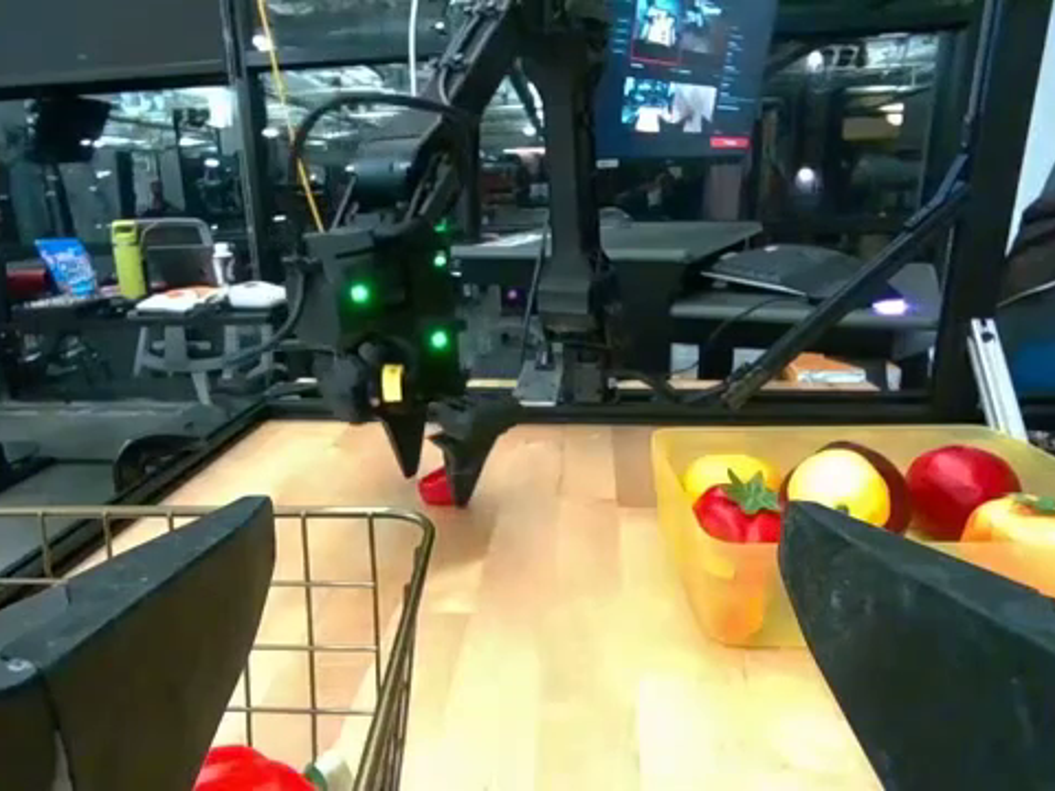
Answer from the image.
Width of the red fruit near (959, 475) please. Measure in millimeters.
~51 millimeters
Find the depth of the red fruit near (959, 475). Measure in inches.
~15.7 inches
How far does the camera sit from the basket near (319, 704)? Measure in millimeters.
~363 millimeters
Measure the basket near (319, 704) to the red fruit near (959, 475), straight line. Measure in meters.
~0.373 meters
